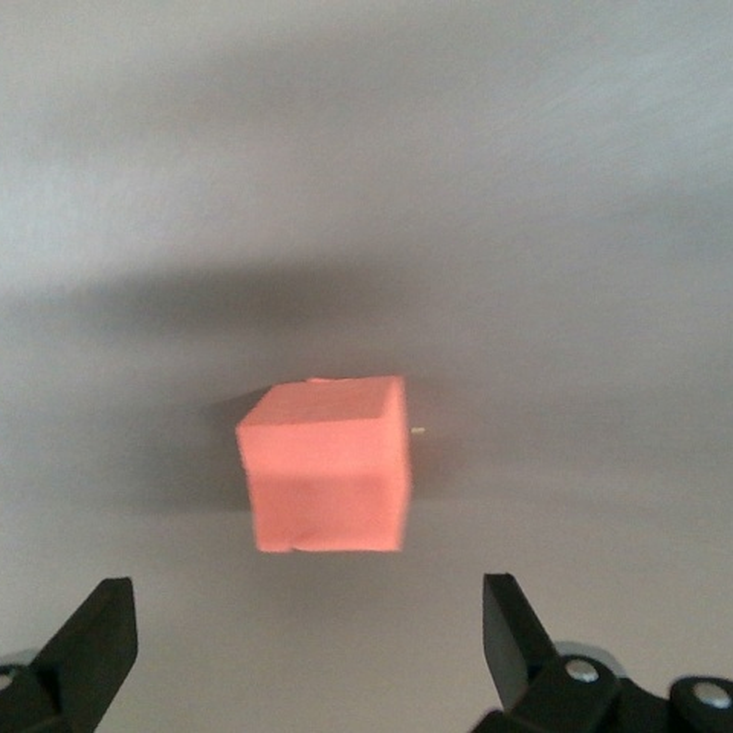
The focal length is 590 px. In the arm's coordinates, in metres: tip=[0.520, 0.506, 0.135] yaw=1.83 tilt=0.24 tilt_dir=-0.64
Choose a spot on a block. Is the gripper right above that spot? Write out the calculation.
Block: pixel (322, 466)
Going straight down, the gripper lands at: (351, 480)
Error right in the image ≈ -0.011 m
Error up in the image ≈ 0.005 m
Image right, in the arm's axes = (cos(yaw), sin(yaw)) = (cos(1.83), sin(1.83)) = (-0.256, 0.967)
Image up, in the arm's axes = (-sin(yaw), cos(yaw)) = (-0.967, -0.256)
Move = error right · image right + error up · image up = -0.011 · (-0.256, 0.967) + 0.005 · (-0.967, -0.256) = (-0.002, -0.012) m
Target = tip + move = (0.520, 0.506) + (-0.002, -0.012) = (0.518, 0.494) m
Distance to move = √((-0.002)² + (-0.012)²) = 0.012 m
Lined up (within 0.02 m)? 0.012 < 0.02, so yes
